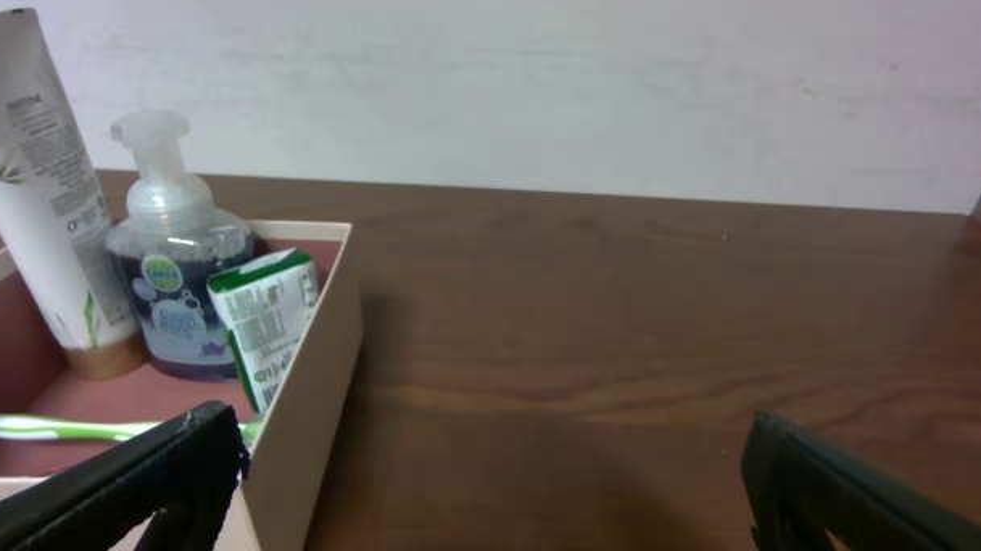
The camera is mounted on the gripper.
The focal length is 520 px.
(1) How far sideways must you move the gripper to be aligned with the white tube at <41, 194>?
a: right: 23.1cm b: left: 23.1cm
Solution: b
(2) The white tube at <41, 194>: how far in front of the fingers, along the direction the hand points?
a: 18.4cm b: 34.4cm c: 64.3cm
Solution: a
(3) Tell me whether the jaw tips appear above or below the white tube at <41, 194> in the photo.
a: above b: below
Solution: b
